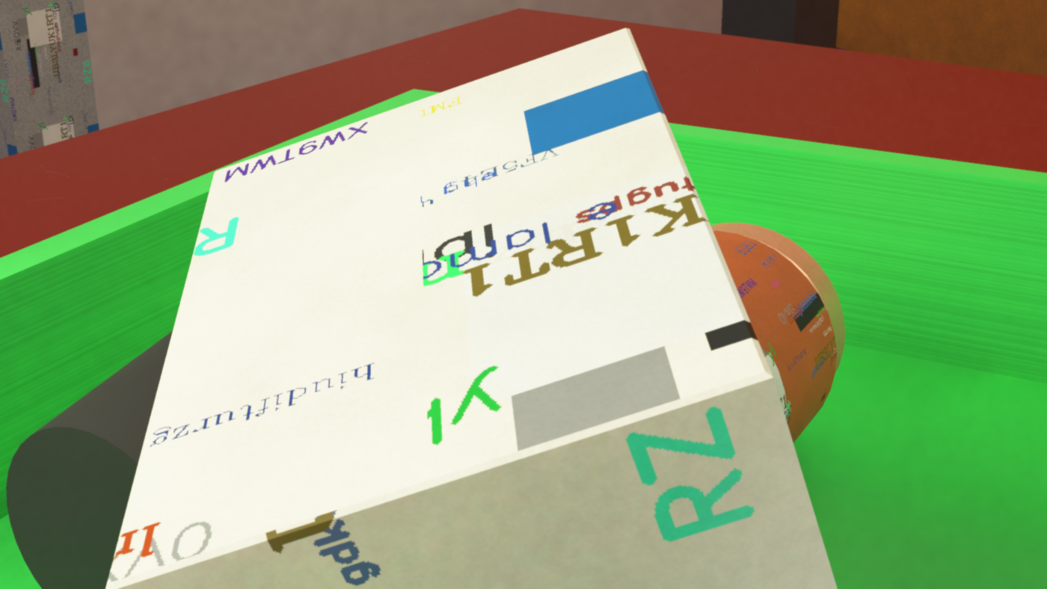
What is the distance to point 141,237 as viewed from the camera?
0.469m

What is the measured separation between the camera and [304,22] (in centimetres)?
364.1

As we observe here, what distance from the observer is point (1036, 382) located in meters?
0.517

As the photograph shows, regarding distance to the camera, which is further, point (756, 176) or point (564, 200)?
point (756, 176)

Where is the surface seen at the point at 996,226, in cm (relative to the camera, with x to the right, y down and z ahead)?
(16.3, -2.4, 50.6)

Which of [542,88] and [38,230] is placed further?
[38,230]

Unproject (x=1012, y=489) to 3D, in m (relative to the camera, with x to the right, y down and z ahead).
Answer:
(0.149, 0.060, 0.447)

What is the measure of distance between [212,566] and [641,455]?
6.4 cm

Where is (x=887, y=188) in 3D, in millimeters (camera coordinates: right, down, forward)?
(129, -38, 520)

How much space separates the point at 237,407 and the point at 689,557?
79mm

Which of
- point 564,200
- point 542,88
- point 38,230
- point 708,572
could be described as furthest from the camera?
point 38,230

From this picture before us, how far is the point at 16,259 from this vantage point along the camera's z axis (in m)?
0.435

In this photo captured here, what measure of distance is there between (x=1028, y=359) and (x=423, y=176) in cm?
30.0

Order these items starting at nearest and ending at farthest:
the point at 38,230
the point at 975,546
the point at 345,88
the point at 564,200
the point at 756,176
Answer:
1. the point at 564,200
2. the point at 975,546
3. the point at 756,176
4. the point at 38,230
5. the point at 345,88

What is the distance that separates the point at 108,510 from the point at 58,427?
22 millimetres

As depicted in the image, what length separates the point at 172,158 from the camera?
788 mm

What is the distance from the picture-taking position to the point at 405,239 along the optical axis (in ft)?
0.900

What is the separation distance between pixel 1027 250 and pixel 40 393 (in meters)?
0.328

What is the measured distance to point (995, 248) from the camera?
1.669 ft

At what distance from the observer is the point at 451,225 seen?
0.273 m

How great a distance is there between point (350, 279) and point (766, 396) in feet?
0.307

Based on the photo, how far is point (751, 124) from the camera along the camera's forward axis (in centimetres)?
84.1

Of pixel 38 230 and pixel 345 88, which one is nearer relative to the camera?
pixel 38 230
